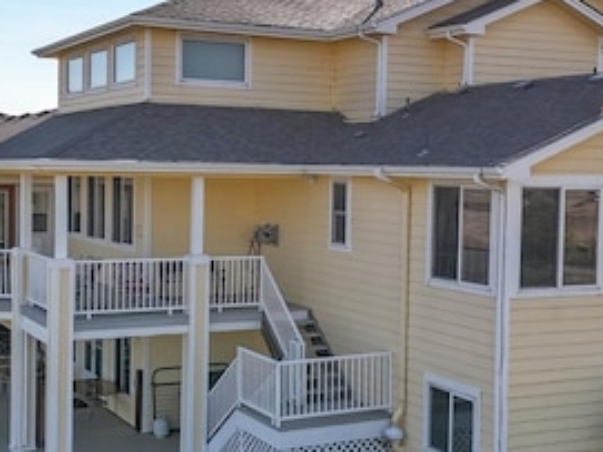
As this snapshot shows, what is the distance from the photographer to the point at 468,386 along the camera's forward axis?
11.7 metres

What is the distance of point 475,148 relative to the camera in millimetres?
11933

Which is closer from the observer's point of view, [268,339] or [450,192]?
[450,192]

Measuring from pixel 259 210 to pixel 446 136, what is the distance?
14.4ft

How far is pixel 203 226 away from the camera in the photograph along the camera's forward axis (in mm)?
14915

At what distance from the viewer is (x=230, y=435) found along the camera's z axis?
1385 centimetres

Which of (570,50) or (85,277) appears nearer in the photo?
(85,277)

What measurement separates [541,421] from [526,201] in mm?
2697

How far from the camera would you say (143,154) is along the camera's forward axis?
13652mm

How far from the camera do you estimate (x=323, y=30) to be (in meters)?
16.7

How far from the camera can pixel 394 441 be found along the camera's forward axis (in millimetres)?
12969

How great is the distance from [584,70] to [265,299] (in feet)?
23.1

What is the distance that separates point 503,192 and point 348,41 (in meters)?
6.60

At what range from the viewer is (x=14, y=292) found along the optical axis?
15185 millimetres

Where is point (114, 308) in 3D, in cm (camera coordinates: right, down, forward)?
(-281, 123, 1382)

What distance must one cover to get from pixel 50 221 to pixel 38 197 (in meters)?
0.75

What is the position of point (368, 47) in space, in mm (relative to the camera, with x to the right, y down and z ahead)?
(1153, -3105, 16252)

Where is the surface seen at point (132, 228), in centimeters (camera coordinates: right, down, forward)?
(-298, 4, 1620)

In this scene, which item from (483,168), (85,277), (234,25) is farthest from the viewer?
(234,25)

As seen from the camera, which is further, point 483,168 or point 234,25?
point 234,25

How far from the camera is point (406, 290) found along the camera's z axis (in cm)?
1289

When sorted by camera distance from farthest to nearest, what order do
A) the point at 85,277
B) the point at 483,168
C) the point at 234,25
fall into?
the point at 234,25 → the point at 85,277 → the point at 483,168

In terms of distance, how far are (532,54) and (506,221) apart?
5919 mm
